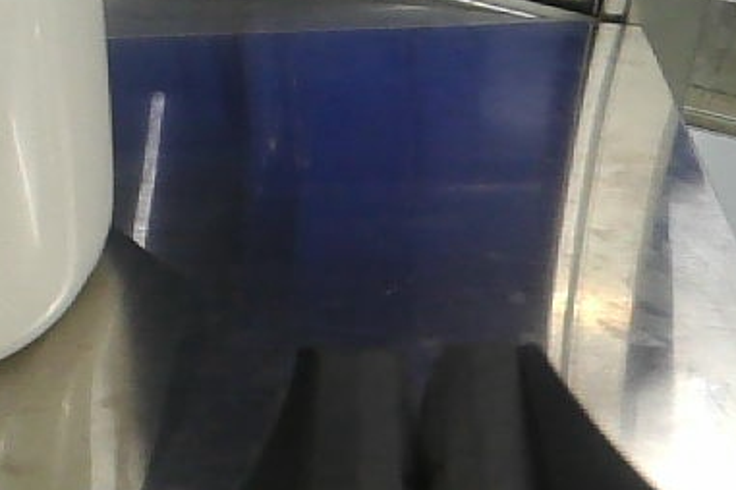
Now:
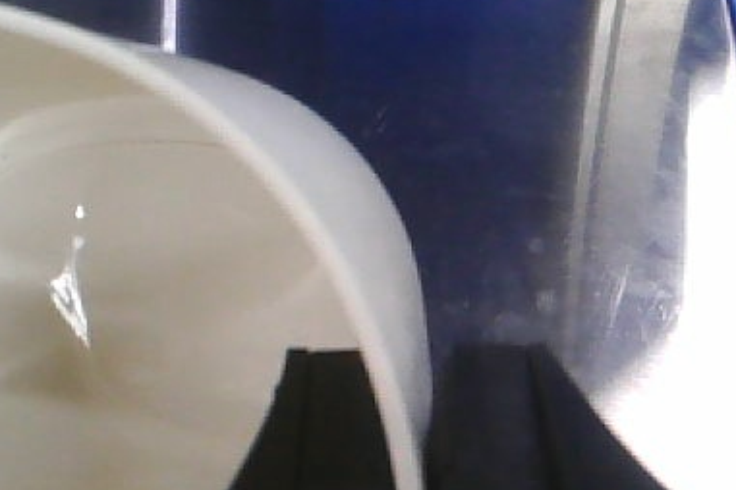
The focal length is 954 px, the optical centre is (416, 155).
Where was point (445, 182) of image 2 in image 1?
[423, 248]
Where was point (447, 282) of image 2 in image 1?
[425, 321]
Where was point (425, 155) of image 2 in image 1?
[403, 228]
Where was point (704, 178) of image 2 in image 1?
[688, 258]
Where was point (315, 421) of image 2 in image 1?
on the gripper
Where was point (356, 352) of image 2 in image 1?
on the gripper
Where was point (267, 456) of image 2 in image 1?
on the gripper
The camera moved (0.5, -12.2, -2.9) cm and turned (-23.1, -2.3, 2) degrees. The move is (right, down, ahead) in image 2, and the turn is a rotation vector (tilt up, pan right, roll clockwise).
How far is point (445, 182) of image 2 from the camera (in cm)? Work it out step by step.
In image 1: (423, 248)
Lens distortion: small
Without the rotation = (423, 248) rotated by (23.1, 2.3, -2) degrees = (459, -148)
Shift in y = -148 − 182 = -330 px
Pixels from centre = -148 − 155 = -303 px
Depth = (focal length × move down − pixels from centre × move ahead) ÷ shift = (954 × (-12.2) − (-303) × (-2.9)) ÷ (-330) = (-11638.8 − 878.7) ÷ (-330) = -12517.5 ÷ (-330) = 37.9 cm
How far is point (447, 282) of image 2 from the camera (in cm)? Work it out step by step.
In image 1: (425, 321)
Lens distortion: small
Without the rotation = (425, 321) rotated by (23.1, 2.3, -2) degrees = (463, -70)
Shift in y = -70 − 282 = -352 px
Pixels from centre = -70 − 155 = -225 px
Depth = (focal length × move down − pixels from centre × move ahead) ÷ shift = (954 × (-12.2) − (-225) × (-2.9)) ÷ (-352) = (-11638.8 − 652.5) ÷ (-352) = -12291.3 ÷ (-352) = 34.9 cm
